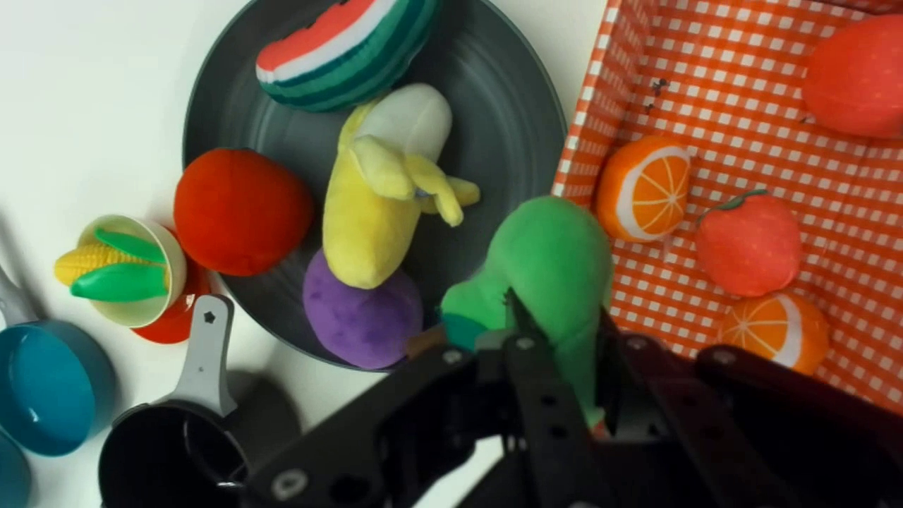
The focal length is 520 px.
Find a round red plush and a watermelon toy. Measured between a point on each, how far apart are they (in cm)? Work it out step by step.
Round red plush: at (243, 212), depth ≈ 29.9 cm
Watermelon toy: at (340, 61), depth ≈ 27.4 cm
Difference in the image plane ≈ 10.0 cm
Depth difference = 29.9 - 27.4 = 2.5 cm
Straight-line distance = √(difference in the image plane² + depth difference²) = √(10.0² + 2.5²) = 10.3 cm
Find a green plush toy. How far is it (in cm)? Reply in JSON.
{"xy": [550, 252], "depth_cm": 15.2}
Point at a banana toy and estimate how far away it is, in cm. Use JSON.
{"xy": [390, 185], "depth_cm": 25.0}
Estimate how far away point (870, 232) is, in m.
0.271
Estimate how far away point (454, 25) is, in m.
0.306
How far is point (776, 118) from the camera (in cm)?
28.9
